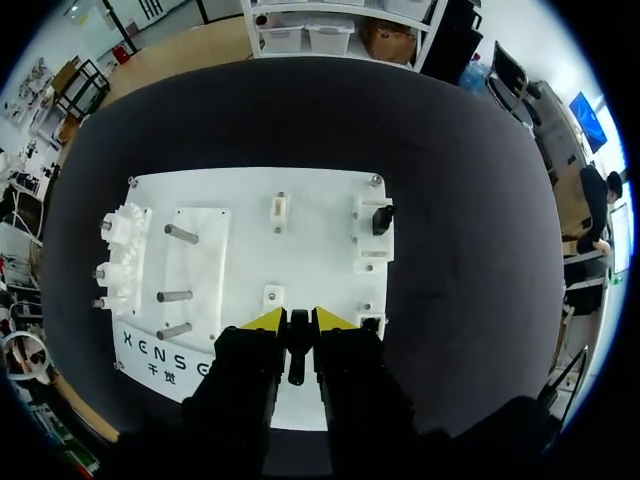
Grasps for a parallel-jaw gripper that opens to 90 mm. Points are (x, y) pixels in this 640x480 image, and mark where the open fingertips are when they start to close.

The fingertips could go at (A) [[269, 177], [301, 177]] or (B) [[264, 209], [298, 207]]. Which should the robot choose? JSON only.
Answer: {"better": "B", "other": "misses"}

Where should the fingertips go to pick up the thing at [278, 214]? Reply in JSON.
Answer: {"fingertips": [[262, 205], [302, 212]]}

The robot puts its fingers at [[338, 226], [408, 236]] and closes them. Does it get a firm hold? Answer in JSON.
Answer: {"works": true}

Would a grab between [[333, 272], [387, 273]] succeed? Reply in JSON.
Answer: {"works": false, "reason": "slips"}

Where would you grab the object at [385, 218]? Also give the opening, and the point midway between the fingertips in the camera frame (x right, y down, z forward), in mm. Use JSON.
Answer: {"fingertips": [[349, 199], [401, 251]], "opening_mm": 56, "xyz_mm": [51, -6, 152]}

